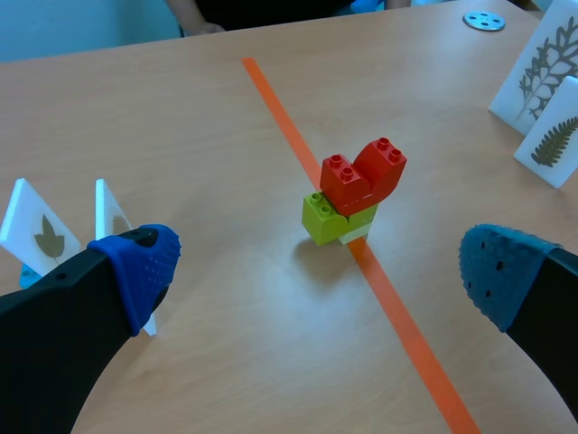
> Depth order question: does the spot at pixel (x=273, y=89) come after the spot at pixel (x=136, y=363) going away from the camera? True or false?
True
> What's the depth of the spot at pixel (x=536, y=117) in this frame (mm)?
454 mm
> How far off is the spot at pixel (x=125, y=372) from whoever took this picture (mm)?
277 mm
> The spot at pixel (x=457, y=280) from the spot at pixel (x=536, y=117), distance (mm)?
274 mm
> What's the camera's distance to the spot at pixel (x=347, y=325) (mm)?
307 mm
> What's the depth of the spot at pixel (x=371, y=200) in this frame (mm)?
313 mm
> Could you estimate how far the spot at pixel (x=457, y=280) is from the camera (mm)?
338 mm
